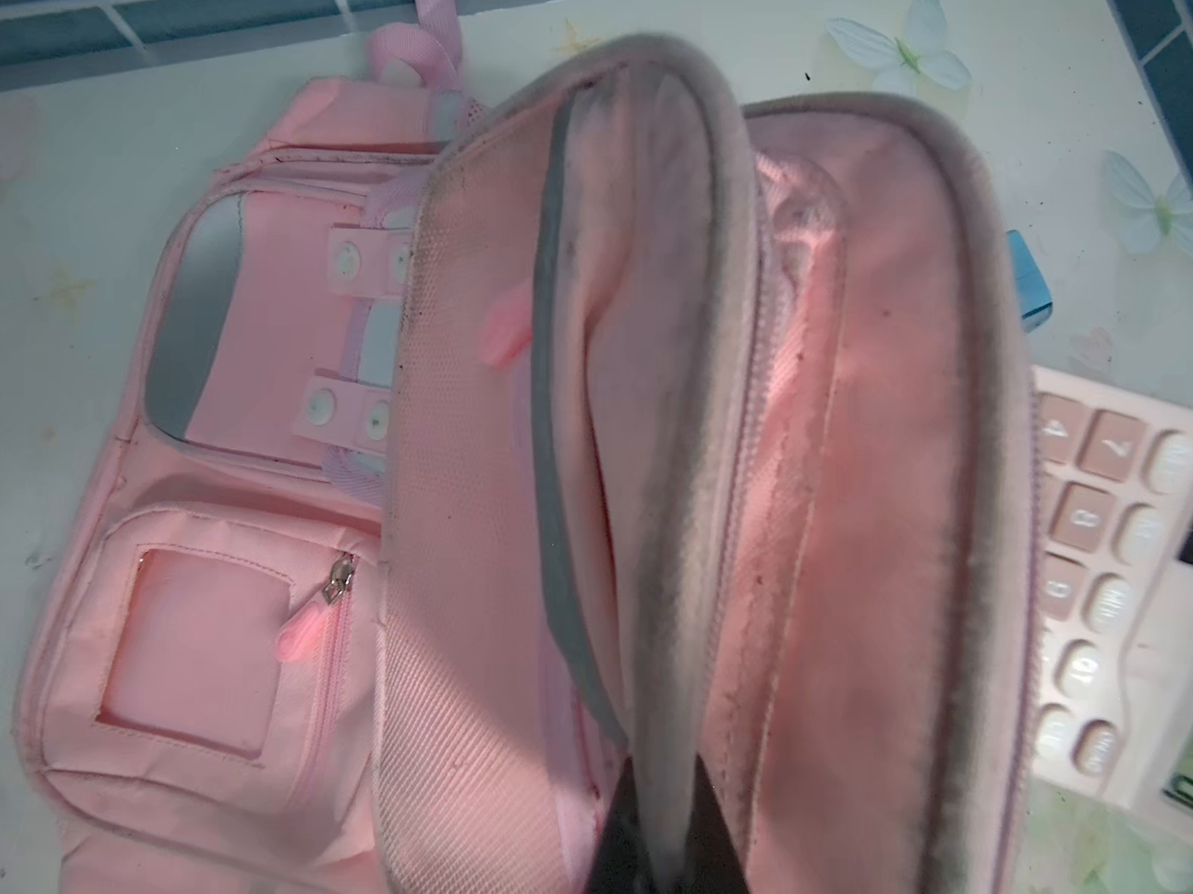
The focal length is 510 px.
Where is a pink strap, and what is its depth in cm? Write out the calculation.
Pixel: (423, 45)
Opposite edges: (370, 38), (460, 38)
Size in the image = 460 - 370 = 90 px
Physical size ≈ 5.5 cm
Distance from the camera = focal length · physical size / size in the image = 510 · 5.5 / 90 = 31.2 cm
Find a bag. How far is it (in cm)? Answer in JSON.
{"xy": [695, 545], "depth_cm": 8.1}
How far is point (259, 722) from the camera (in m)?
0.246
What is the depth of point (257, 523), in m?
0.258
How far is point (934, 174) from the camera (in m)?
0.084
